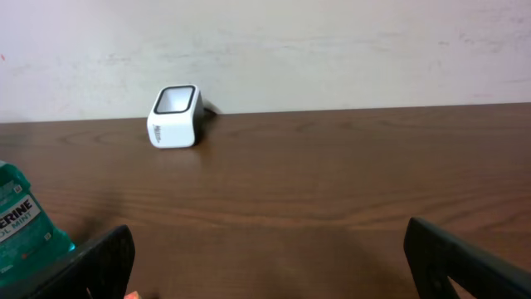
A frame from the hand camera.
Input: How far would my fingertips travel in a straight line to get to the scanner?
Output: 42.4 cm
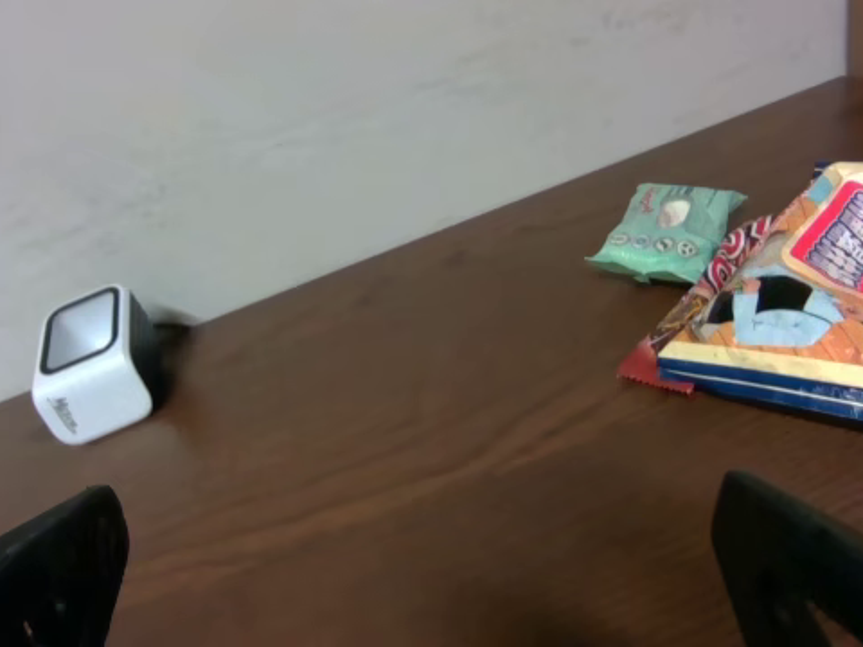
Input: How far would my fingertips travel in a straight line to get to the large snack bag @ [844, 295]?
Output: 28.0 cm
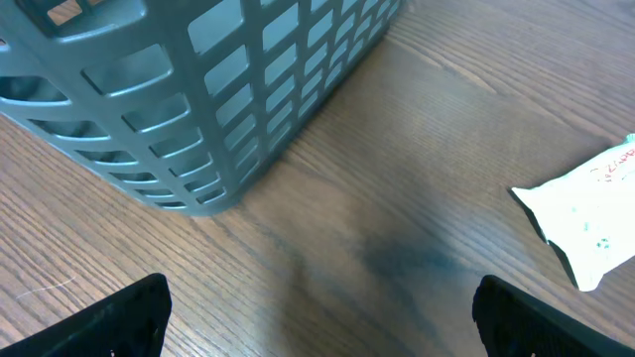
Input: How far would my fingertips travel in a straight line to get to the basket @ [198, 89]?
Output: 8.7 cm
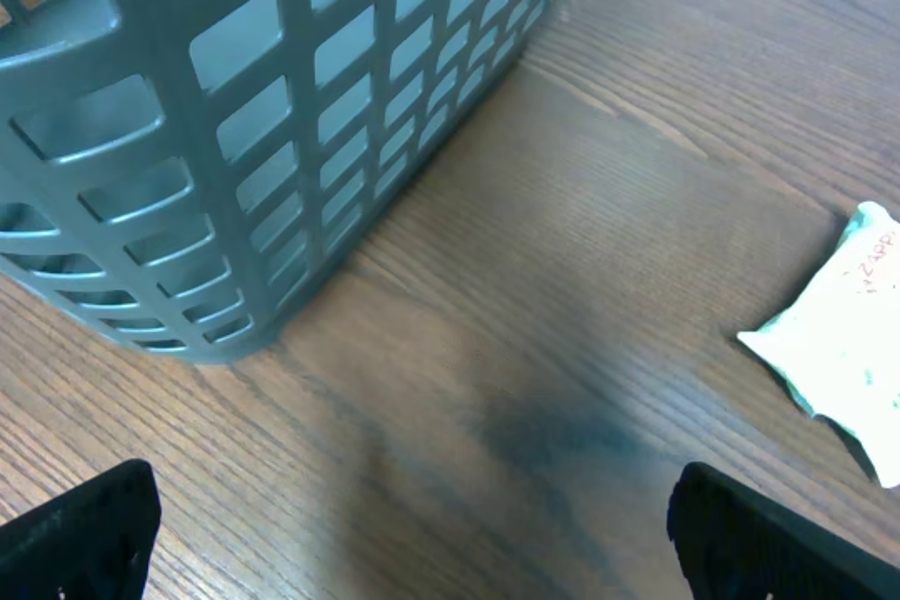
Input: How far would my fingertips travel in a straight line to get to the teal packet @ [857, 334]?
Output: 26.1 cm
